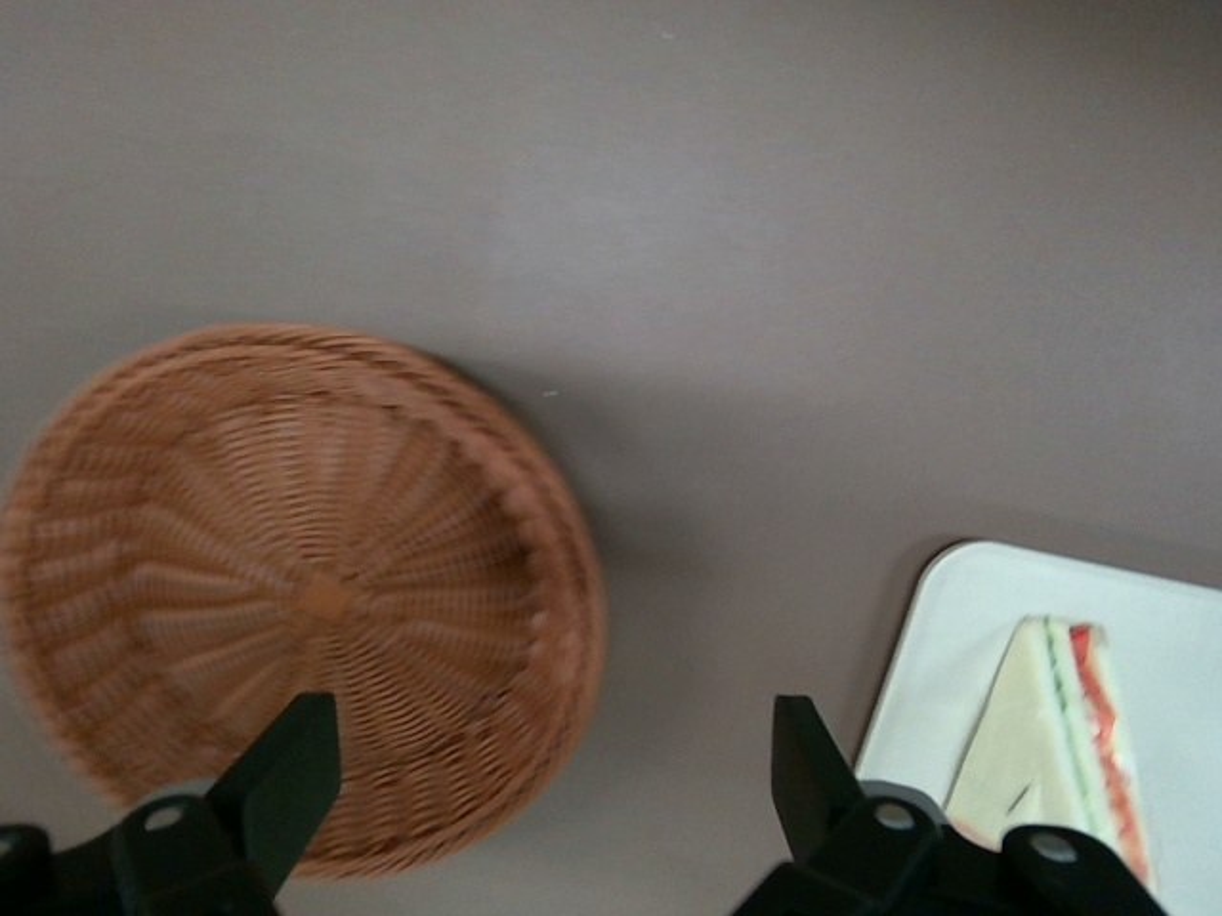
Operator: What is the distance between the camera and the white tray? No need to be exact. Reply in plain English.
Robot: Approximately 0.44 m.
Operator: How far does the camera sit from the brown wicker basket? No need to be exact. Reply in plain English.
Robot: Its depth is about 0.39 m.
